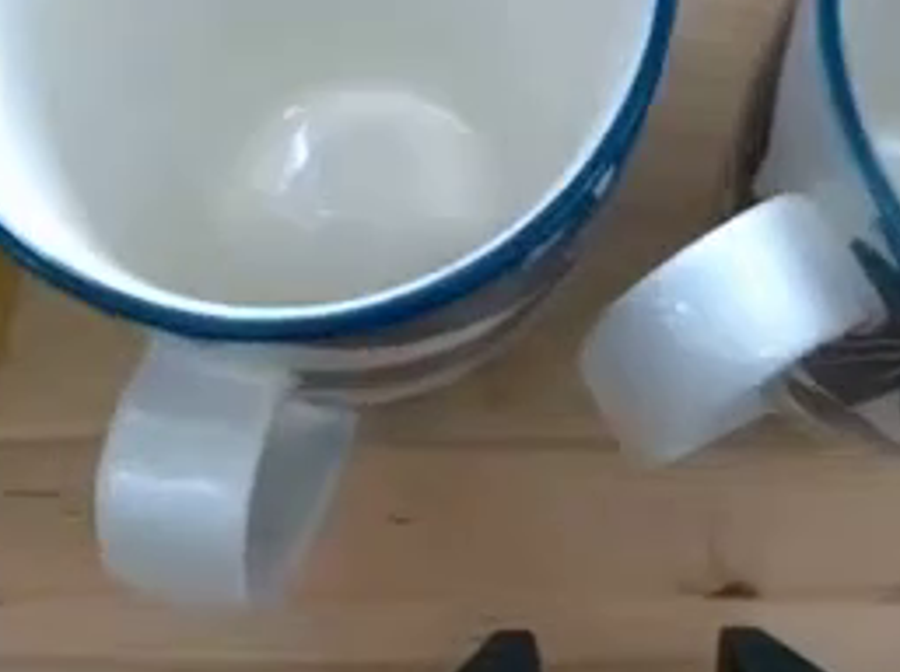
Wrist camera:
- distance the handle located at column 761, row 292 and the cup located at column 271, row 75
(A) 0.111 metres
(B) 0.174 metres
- (A)
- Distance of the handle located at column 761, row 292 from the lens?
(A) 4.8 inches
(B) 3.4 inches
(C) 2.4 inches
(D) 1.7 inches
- (A)
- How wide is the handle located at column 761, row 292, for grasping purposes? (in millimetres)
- 17 millimetres
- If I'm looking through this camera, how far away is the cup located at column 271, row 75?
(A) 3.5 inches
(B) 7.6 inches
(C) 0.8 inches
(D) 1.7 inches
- (B)
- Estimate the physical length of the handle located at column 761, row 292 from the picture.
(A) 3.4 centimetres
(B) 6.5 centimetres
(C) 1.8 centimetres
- (A)
